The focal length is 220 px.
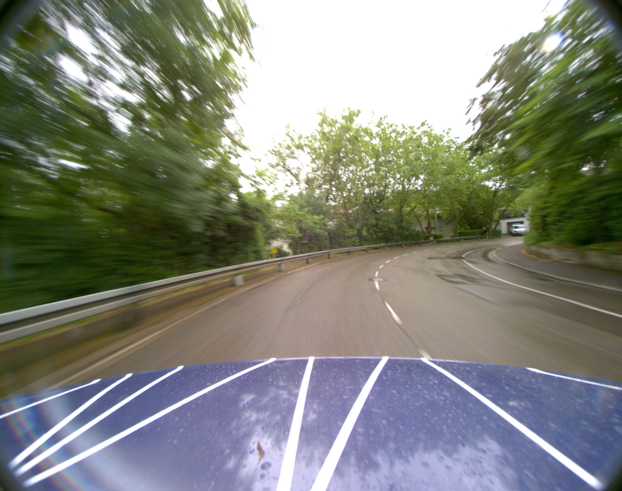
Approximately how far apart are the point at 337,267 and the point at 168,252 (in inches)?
362

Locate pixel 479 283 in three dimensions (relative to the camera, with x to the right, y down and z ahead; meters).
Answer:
(6.24, 1.34, 8.14)

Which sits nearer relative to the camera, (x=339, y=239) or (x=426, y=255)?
(x=426, y=255)

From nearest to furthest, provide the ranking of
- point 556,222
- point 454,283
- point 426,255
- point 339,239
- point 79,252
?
point 79,252, point 454,283, point 556,222, point 426,255, point 339,239

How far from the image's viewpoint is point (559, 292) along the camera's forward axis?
6.52 metres

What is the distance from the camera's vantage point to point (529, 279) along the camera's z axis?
27.9 ft

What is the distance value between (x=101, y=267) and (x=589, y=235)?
17990 millimetres

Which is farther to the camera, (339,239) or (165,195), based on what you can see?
(339,239)

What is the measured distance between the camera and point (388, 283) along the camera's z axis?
28.3 ft

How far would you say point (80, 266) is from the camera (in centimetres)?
612

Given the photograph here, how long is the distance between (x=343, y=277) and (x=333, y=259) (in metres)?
7.85

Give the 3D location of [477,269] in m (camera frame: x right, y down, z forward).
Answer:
(8.29, 1.10, 10.96)

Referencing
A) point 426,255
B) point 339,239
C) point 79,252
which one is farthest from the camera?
point 339,239

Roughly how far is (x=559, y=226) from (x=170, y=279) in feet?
60.3

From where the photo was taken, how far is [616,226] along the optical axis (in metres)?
8.05

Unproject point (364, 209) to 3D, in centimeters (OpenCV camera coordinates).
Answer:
(733, -549, 3088)

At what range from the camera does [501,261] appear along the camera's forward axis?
42.2 feet

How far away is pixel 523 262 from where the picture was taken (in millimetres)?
11807

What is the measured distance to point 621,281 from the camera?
6961 millimetres

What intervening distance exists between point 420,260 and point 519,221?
141 feet

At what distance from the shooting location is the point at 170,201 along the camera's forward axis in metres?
5.07

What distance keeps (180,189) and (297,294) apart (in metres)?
4.49

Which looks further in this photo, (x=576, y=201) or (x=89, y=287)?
(x=576, y=201)
